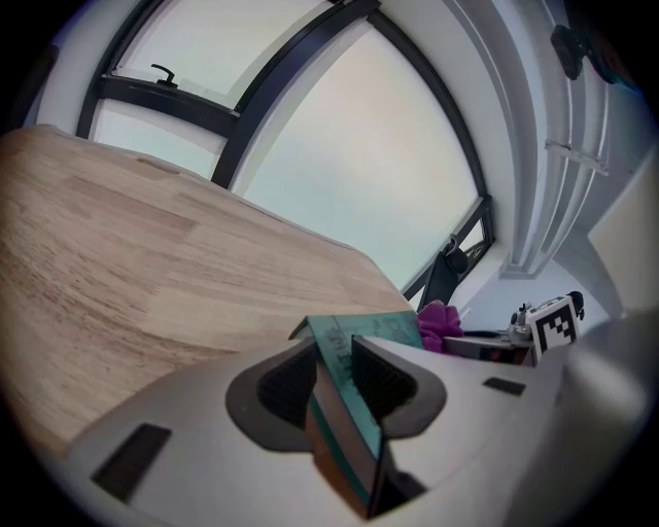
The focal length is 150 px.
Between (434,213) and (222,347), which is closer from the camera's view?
(222,347)

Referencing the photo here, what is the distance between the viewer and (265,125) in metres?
0.49

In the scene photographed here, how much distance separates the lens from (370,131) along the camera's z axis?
0.60 meters

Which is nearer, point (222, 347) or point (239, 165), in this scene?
point (222, 347)

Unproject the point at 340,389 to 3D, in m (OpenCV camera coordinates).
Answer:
(0.008, 0.096, 0.098)

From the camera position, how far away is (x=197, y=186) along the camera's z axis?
23.4cm

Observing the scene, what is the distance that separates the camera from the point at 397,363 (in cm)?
6.7

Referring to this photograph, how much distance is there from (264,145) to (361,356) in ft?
2.58

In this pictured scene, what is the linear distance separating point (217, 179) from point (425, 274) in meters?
1.63

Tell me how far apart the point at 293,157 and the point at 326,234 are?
1.441 ft

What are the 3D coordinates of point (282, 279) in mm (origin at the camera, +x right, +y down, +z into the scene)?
(-62, 21, 196)

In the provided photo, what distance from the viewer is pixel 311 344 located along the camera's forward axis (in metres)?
0.10

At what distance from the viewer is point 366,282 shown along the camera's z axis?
1.184 feet

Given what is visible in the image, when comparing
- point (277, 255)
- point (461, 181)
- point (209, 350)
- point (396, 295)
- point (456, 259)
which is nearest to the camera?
point (209, 350)

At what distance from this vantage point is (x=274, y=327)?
13.5cm

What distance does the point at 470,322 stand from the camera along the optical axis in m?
1.25

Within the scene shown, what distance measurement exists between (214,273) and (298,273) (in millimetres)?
115

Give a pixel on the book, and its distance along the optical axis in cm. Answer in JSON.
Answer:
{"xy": [351, 388], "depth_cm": 10.3}
